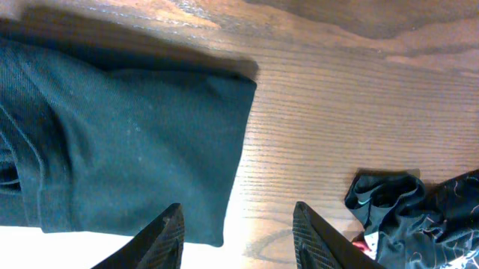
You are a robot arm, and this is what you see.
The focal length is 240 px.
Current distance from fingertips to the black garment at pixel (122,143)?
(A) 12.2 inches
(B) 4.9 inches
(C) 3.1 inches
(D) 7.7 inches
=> (B)
